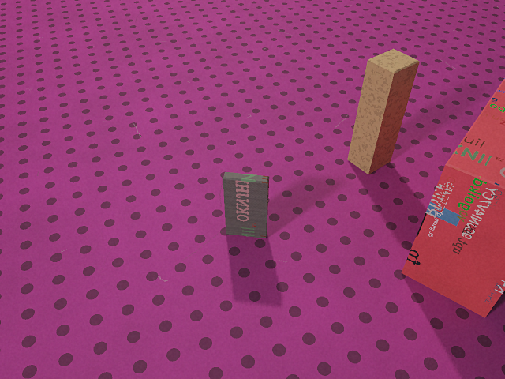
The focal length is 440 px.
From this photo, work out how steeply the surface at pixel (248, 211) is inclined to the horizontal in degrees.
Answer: 90
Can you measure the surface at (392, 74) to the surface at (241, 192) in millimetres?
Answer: 120
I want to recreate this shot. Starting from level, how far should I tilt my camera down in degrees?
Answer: 44
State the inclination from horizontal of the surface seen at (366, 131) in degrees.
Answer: 90
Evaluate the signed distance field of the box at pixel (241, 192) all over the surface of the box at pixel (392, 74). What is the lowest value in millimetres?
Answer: 96
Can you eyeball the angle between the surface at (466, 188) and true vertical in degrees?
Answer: 0
